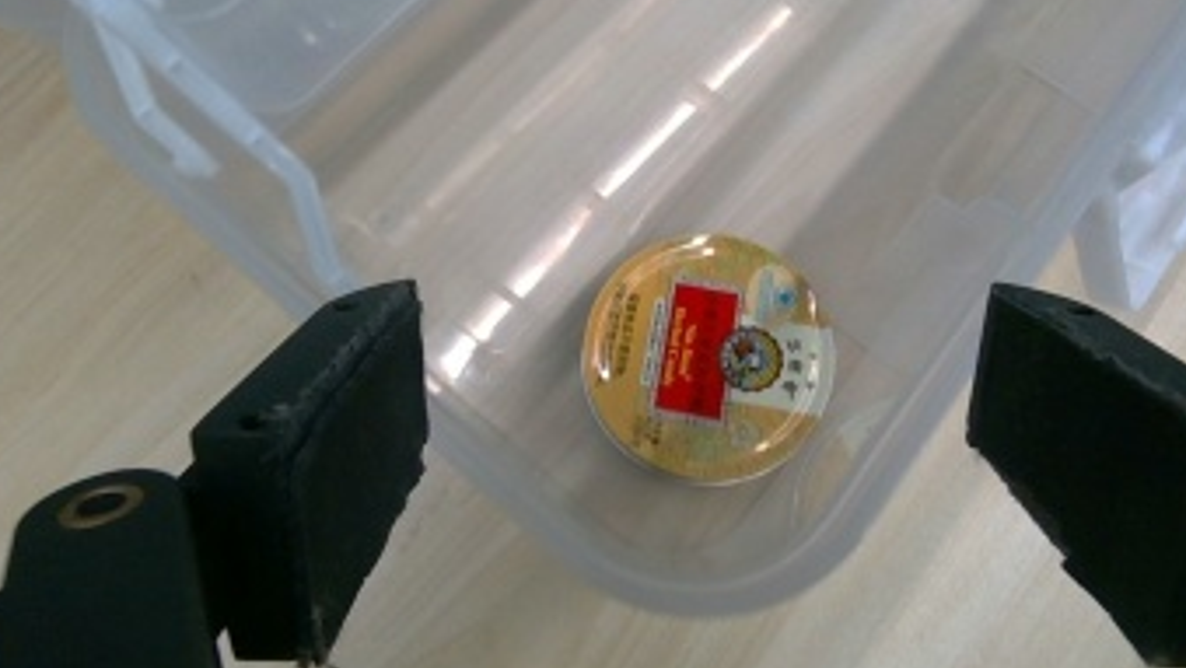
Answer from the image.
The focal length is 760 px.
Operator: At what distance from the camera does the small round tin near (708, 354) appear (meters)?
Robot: 0.209
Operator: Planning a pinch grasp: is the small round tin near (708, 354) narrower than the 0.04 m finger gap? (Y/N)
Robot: N
